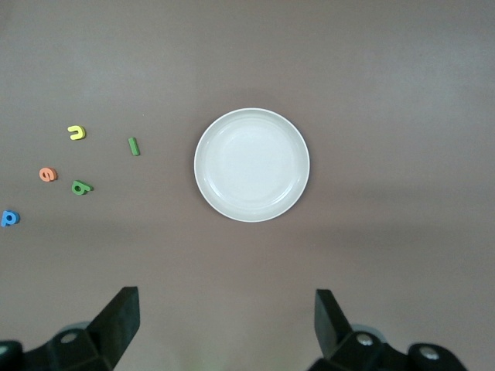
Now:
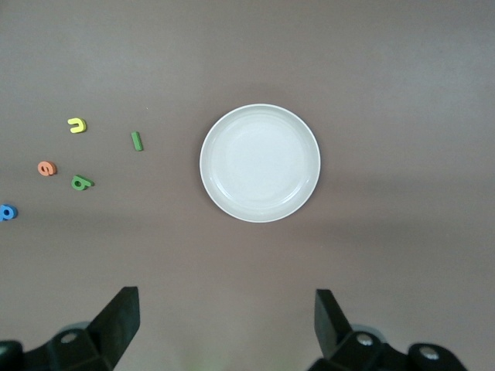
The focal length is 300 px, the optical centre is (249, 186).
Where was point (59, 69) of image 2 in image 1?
[59, 80]
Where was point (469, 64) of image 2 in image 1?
[448, 66]
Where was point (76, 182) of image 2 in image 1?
[76, 187]
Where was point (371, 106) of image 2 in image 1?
[357, 108]
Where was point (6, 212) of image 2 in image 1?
[9, 217]
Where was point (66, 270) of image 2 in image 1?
[67, 273]
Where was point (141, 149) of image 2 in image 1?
[138, 154]
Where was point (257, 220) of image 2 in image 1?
[251, 220]
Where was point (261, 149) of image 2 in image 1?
[252, 151]
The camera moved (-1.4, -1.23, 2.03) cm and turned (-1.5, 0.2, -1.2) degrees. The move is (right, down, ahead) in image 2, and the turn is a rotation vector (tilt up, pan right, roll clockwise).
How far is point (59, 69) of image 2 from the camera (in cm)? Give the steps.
In image 1: (59, 80)
Lens distortion: small
Without the rotation = (59, 80) rotated by (1.5, -0.2, 1.2) degrees = (58, 67)
Disparity in y = 67 - 69 = -2 px, too small to triangulate
Depth ≈ 48.4 cm
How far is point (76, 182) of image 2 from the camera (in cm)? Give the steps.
In image 1: (76, 187)
Lens distortion: small
Without the rotation = (76, 187) rotated by (1.5, -0.2, 1.2) degrees = (75, 175)
Disparity in y = 175 - 182 = -7 px, too small to triangulate
Depth ≈ 52.6 cm
